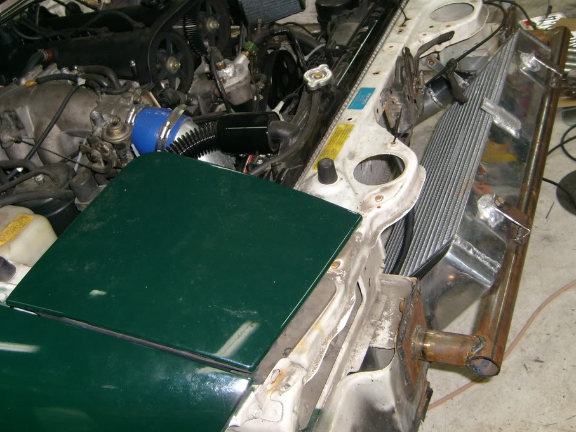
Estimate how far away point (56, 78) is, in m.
1.21
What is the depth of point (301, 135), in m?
1.12
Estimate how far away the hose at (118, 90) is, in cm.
114.7
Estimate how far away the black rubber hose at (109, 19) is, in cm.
131.9
